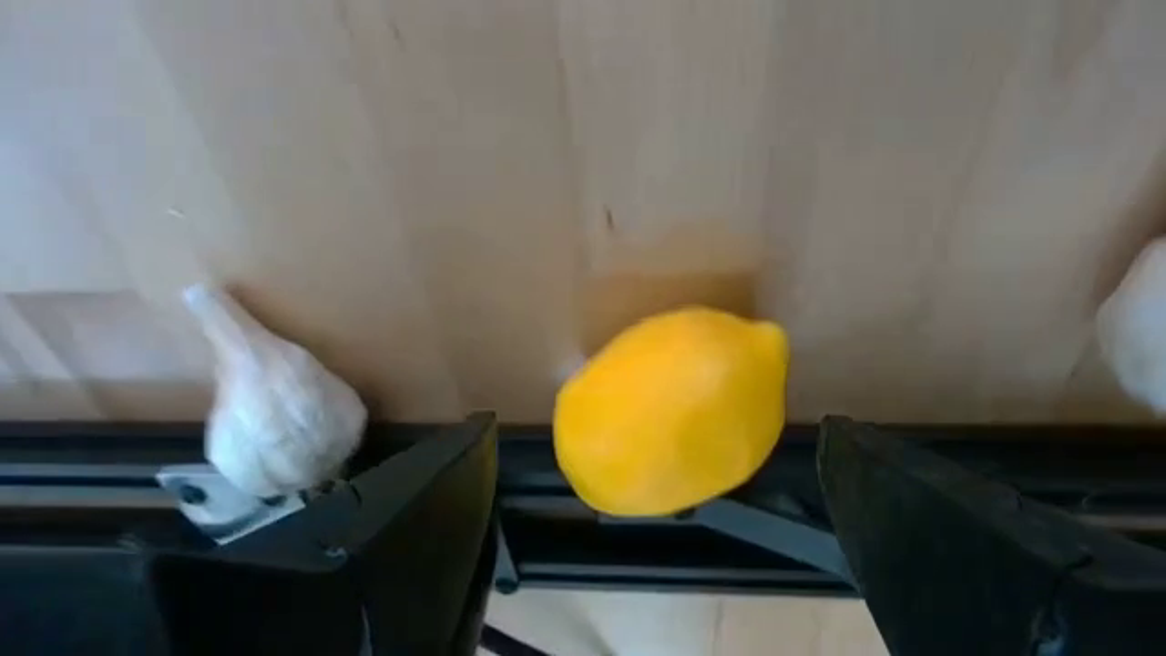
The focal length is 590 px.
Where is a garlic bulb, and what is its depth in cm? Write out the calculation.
Location: (274, 418)
Opposite edges: (205, 450), (292, 342)
Apparent size = √((292 − 205)² + (450 − 342)²) = 139 px
Physical size ≈ 4.3 cm
Distance from the camera = focal length × physical size / apparent size = 590 × 4.3 / 139 = 18.3 cm
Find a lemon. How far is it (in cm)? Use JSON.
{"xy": [675, 410], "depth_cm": 13.7}
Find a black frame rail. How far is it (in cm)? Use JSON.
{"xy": [110, 454], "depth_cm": 20.4}
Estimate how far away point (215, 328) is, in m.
0.168
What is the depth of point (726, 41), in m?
0.122
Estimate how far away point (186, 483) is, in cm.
20.4
